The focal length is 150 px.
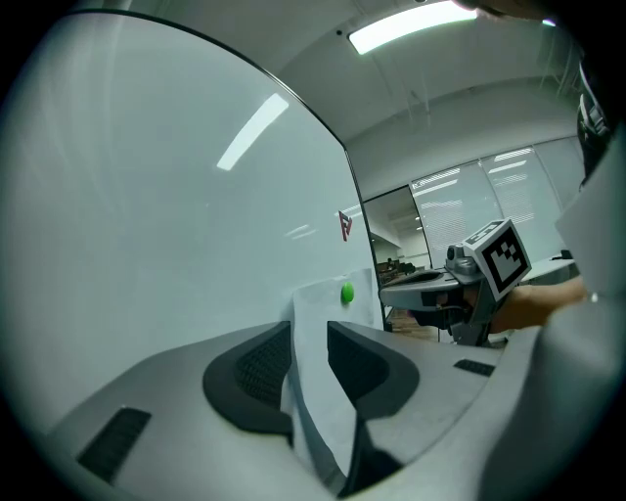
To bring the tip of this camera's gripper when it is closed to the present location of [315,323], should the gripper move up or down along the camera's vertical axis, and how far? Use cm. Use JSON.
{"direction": "down", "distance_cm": 2.4}

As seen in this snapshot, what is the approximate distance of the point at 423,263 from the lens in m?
1.996

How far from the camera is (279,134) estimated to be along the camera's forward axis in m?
0.174

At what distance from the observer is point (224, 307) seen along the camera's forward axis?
8.5 cm

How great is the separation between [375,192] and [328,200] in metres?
2.353

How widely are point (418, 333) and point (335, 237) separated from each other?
314.5 centimetres

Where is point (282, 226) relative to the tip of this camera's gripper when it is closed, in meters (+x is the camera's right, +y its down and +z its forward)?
(-0.039, -0.077, 0.034)

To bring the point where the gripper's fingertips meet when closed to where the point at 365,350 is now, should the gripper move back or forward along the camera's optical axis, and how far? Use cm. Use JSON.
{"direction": "back", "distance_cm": 4.8}

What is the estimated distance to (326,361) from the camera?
144mm

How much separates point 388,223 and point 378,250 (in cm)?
50.8

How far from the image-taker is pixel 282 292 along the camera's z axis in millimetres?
126

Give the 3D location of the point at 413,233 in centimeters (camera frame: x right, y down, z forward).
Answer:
(158.0, -26.8, 207.1)

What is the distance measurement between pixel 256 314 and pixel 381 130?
3.131 metres

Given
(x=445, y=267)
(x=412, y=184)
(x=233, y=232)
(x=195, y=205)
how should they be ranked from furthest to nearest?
(x=412, y=184), (x=445, y=267), (x=233, y=232), (x=195, y=205)

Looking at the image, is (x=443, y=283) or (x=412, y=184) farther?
(x=412, y=184)

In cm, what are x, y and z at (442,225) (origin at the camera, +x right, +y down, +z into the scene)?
(177.5, -34.1, 163.4)

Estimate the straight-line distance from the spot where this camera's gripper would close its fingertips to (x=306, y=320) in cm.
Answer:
3.7

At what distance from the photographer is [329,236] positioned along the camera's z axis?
213 millimetres

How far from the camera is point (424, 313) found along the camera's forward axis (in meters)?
0.168

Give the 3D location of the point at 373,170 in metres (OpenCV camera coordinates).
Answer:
(0.997, -1.330, 2.192)

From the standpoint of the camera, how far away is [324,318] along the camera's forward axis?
0.160 m

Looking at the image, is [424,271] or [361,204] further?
[361,204]

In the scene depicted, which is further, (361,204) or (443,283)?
(361,204)

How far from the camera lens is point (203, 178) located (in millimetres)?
89

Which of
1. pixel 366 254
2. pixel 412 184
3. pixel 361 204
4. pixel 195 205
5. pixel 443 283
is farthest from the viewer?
pixel 412 184

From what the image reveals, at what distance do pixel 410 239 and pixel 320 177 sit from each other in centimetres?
242.8

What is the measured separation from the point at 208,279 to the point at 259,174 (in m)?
0.109
